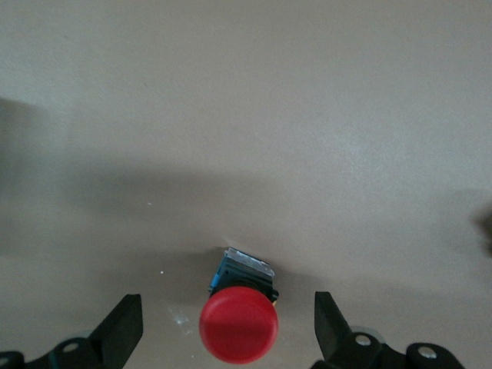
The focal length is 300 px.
How far sideways must you move the gripper to be aligned with the red button? Tell me briefly.
About 0.005 metres right.
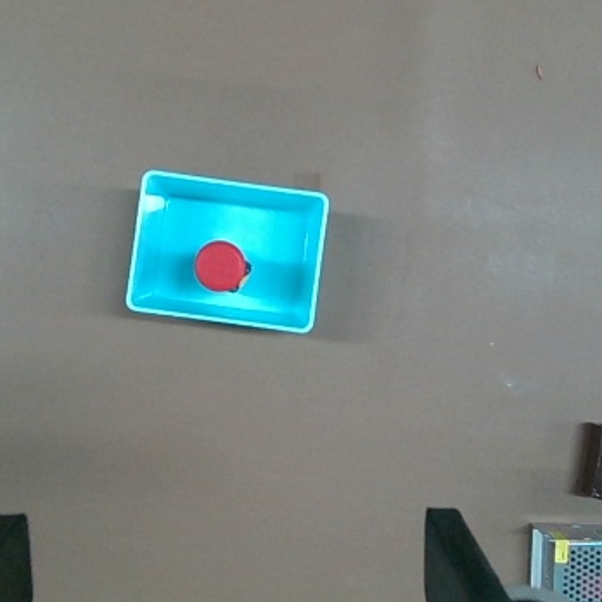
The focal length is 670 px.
How far sideways must you move the gripper to be aligned with the red button? Tell me briefly.
About 0.030 metres left.
